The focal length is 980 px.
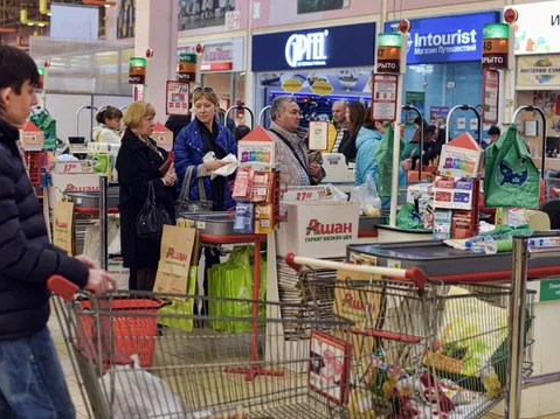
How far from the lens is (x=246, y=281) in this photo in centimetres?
632

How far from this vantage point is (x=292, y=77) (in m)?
18.7

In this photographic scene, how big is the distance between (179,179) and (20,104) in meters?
4.22

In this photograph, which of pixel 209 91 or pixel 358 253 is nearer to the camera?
pixel 358 253

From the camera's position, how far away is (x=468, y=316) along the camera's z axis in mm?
3848

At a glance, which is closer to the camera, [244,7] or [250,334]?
[250,334]

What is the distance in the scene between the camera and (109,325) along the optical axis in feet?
9.60

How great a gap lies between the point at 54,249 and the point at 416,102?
13787 millimetres

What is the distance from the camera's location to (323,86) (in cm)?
1763

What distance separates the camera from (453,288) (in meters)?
4.33

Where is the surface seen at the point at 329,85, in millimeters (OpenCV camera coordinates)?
(889, -2244, 17662)

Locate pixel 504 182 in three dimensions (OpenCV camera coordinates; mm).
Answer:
(1291, -155, 5597)

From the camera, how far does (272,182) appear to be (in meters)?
5.63

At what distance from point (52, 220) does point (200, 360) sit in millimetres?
5713

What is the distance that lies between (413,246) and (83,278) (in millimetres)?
2774

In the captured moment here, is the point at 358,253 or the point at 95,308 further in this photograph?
the point at 358,253

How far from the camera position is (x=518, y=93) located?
14114mm

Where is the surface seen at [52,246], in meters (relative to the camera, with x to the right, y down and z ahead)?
(-0.67, 0.11, 2.88)

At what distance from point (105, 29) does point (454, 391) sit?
25.7m

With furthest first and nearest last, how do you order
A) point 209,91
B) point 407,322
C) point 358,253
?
1. point 209,91
2. point 358,253
3. point 407,322

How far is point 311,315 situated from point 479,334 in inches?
49.3

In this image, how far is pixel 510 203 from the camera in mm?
5585

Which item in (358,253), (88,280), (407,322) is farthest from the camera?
(358,253)
